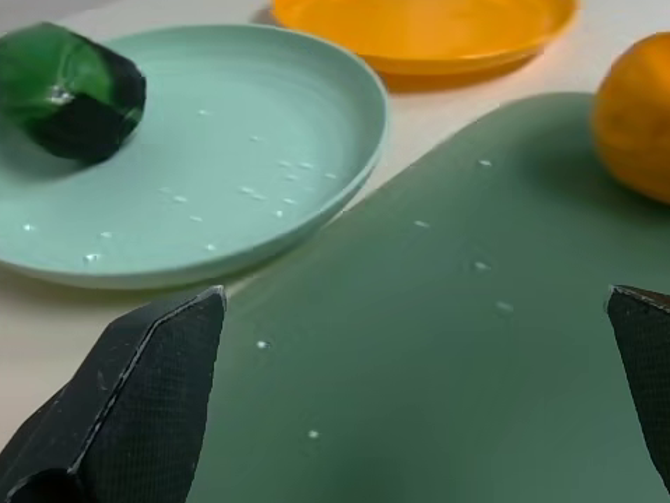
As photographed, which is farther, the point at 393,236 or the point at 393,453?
the point at 393,236

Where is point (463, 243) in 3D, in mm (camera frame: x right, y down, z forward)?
(50, -3, 213)

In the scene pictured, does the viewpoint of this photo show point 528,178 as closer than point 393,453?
No

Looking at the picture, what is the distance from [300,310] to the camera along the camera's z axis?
194 millimetres

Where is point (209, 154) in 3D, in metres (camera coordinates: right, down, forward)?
(-0.060, -0.047, 0.269)

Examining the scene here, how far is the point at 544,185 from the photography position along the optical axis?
0.234 meters

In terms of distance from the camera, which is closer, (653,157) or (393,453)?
(393,453)

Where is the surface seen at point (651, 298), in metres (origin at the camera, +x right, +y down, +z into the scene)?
(0.050, 0.007, 0.085)

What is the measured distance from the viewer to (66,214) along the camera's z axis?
0.787ft

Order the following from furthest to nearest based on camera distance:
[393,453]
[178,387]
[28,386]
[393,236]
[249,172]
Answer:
1. [249,172]
2. [393,236]
3. [28,386]
4. [393,453]
5. [178,387]

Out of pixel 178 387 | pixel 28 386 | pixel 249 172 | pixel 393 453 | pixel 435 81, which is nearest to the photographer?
pixel 178 387

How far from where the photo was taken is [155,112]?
0.295m

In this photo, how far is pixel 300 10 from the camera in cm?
37.4

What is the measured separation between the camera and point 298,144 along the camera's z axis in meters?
0.268

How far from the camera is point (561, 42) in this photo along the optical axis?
13.07 inches

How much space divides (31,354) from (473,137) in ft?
0.672

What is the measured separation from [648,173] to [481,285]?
77mm

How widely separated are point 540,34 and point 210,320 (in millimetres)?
316

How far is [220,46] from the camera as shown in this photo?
32.6cm

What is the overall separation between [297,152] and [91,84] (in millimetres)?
93

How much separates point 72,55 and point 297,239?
128 mm

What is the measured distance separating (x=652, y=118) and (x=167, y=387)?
0.624ft

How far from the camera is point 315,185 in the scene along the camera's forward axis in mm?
244
